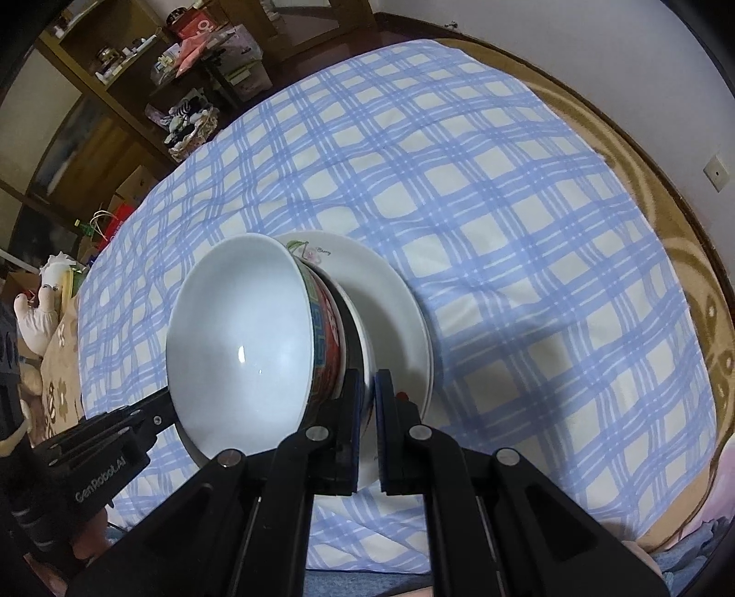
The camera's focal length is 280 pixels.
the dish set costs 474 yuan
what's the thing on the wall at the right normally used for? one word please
power
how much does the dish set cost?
474 yuan
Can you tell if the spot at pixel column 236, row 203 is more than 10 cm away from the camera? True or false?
true
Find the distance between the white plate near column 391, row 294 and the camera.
16.8 cm
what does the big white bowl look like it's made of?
glazed ceramic or porcelain
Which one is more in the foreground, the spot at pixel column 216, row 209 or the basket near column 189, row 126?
the spot at pixel column 216, row 209
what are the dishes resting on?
they're on a table covered with a blue and white checked cloth.
